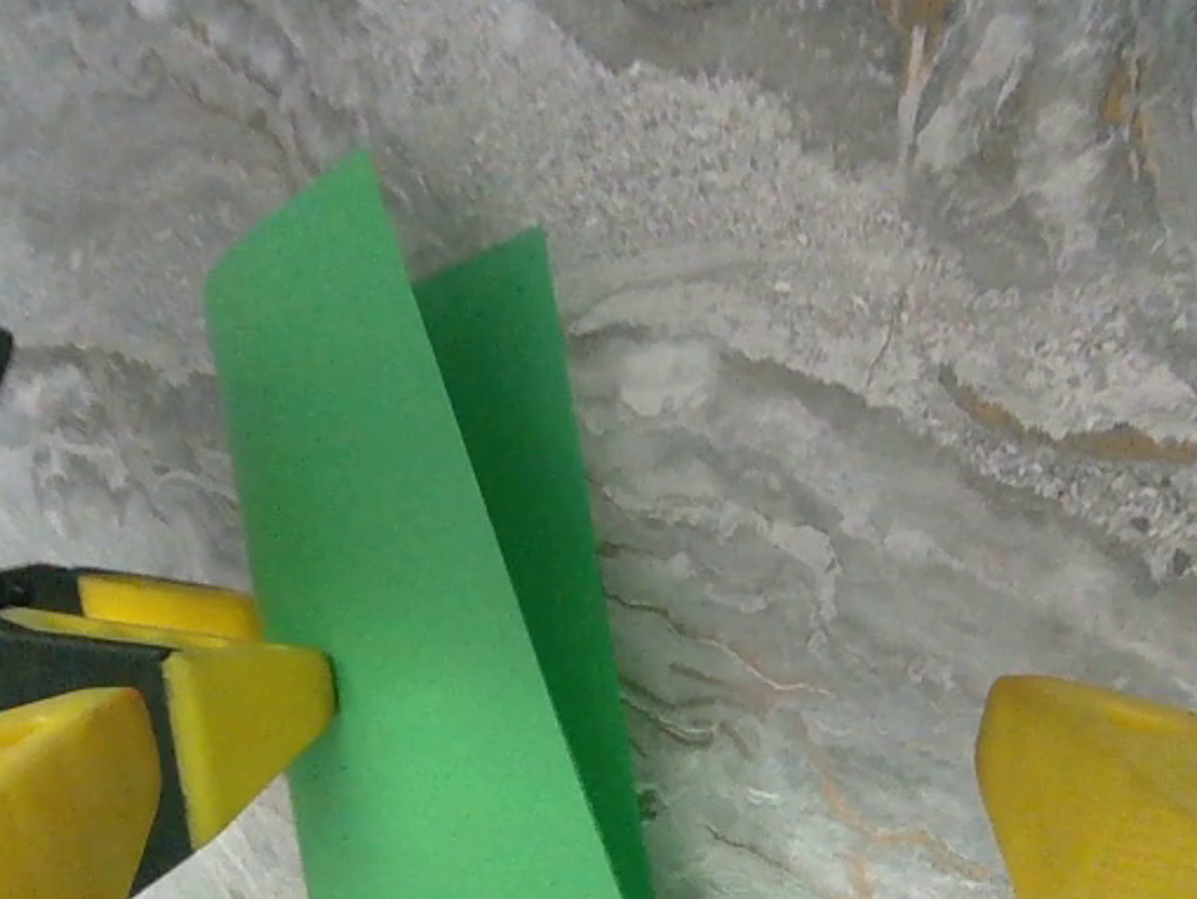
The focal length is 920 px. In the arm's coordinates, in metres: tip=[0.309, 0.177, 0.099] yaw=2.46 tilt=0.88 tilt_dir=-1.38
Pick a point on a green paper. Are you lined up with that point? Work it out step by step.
Green paper: pixel (447, 827)
Where the gripper would land if lowered vertically: (904, 611)
Gap right in the image ~ -0.071 m
Gap up in the image ~ -0.041 m
Image right, in the arm's axes = (cos(yaw), sin(yaw)) = (cos(2.46), sin(2.46)) = (-0.777, 0.630)
Image up, in the arm's axes = (-sin(yaw), cos(yaw)) = (-0.630, -0.777)
Move = gap right * image right + gap up * image up = -0.071 * (-0.777, 0.630) + (-0.041) * (-0.630, -0.777) = (0.081, -0.013) m
Target = tip + move = (0.309, 0.177) + (0.081, -0.013) = (0.390, 0.164) m
Distance to move = sqrt(0.081**2 + (-0.013)**2) = 0.082 m
Lined up (within 0.02 m)? 0.082 >= 0.02, so no
